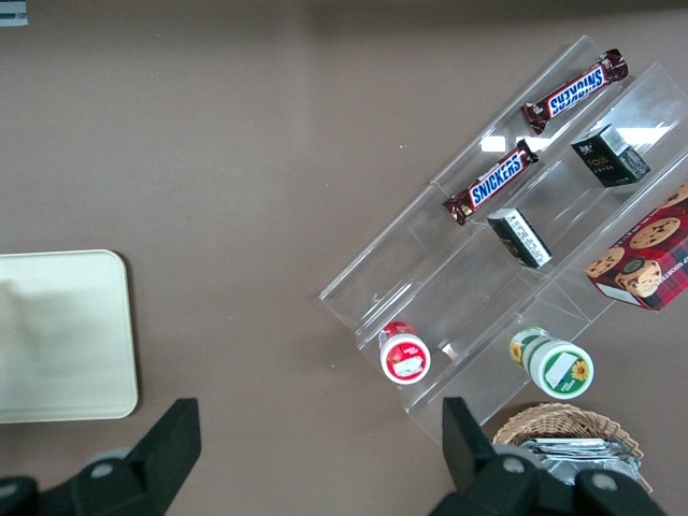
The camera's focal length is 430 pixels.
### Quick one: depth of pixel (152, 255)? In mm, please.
606 mm

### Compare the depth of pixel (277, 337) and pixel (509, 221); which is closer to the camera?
pixel (509, 221)

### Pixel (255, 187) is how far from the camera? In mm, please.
598 mm

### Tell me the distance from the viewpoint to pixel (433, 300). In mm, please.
611 mm

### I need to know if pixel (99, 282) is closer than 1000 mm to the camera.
yes

